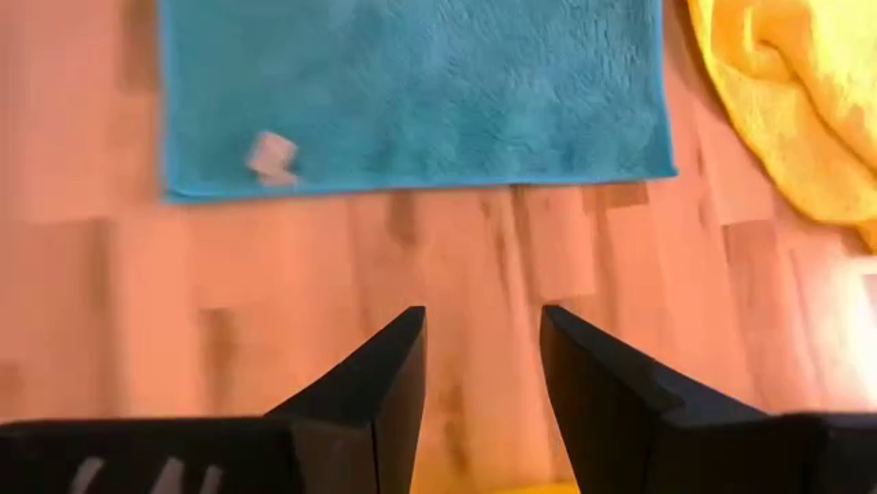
Q1. Would you need to subtract from the small white tag at (x=272, y=155)'s x-coordinate to reach the centre's x?
A1. No.

Q2. Looking through the wrist camera, on which side of the gripper would you find the small white tag at (x=272, y=155): left or right?
A2. Left.

